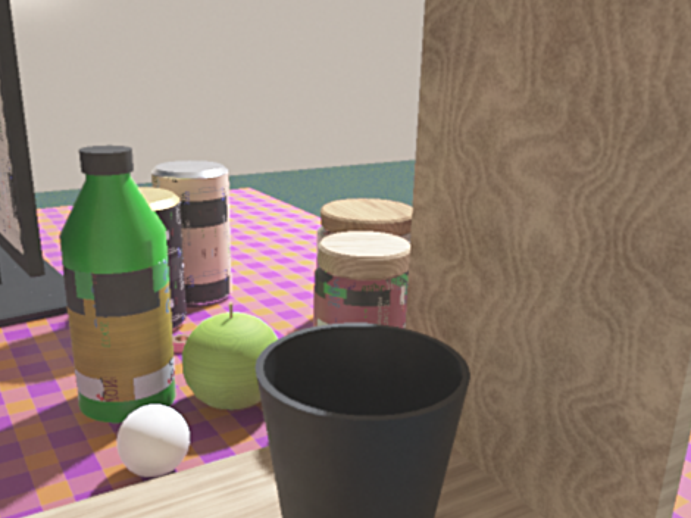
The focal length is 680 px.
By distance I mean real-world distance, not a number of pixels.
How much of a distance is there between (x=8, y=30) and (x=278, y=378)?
0.710 feet

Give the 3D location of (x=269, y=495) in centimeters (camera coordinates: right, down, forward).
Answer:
(-3.8, 12.0, 34.1)

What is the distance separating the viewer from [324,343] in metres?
0.311

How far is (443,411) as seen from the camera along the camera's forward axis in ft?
0.807

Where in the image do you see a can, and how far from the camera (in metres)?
(202, 227), 0.591 metres

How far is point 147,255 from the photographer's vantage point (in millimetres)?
406

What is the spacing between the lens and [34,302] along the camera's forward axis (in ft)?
1.932

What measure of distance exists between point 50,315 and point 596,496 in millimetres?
463

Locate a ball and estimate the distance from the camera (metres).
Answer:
[153, 440], 0.355 metres

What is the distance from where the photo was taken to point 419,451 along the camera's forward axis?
247 mm

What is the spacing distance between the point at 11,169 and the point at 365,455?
24.8 cm

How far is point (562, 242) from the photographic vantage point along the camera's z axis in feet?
0.978

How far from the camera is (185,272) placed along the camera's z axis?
600mm

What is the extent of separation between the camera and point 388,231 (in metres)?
0.531

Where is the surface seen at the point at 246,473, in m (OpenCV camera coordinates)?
(-0.053, 0.114, 0.359)

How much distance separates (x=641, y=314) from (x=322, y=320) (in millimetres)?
202

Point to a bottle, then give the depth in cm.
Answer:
[116, 292], 40.1 cm
